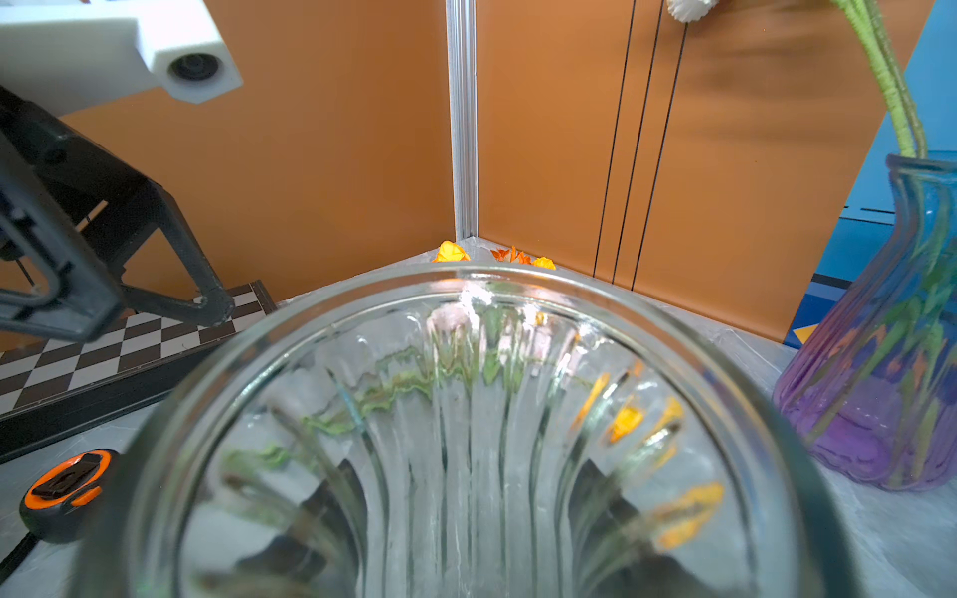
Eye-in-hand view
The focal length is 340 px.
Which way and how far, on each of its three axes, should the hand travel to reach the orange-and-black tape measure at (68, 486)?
Left 28.9 centimeters / down 14.4 centimeters / forward 9.9 centimeters
